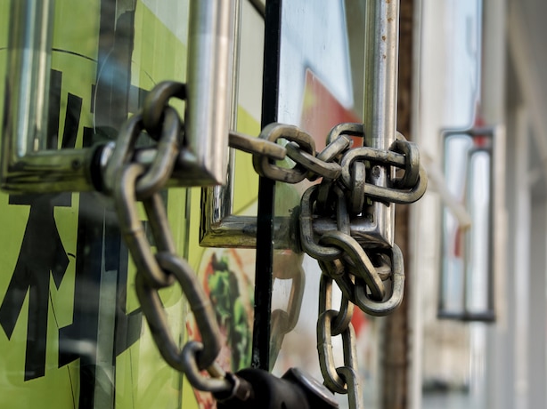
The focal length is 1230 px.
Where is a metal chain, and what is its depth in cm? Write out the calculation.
Position in the image: (315, 204)
Edges: (104, 186), (404, 276)
Apparent size = √((404 − 104)² + (276 − 186)²) = 313 px
Real size ≈ 33.3 cm
Distance = focal length × real size / apparent size = 1230 × 33.3 / 313 = 130.9 cm
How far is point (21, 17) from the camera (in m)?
1.270
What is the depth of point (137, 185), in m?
1.222
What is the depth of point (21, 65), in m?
1.267
